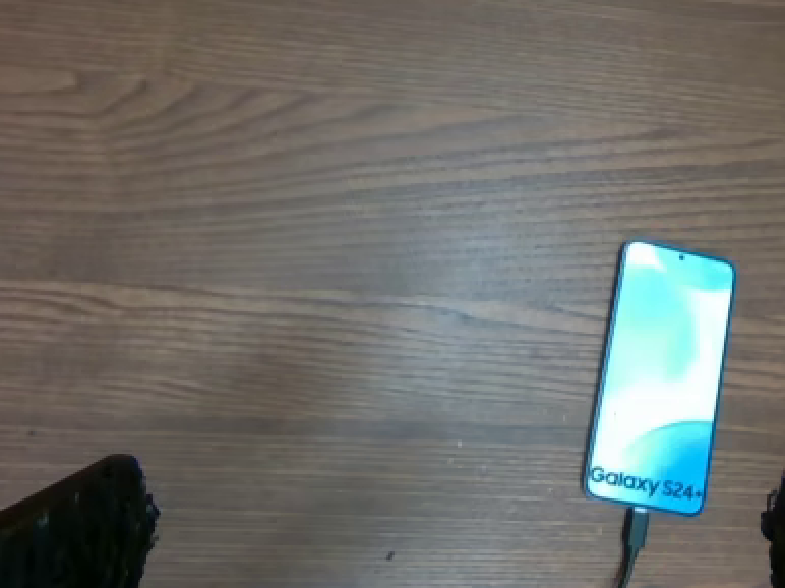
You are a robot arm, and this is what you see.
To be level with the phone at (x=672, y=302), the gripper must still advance 286 millimetres.
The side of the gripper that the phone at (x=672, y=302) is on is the right.
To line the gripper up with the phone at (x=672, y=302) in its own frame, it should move 123 millimetres to the right and 131 millimetres down.
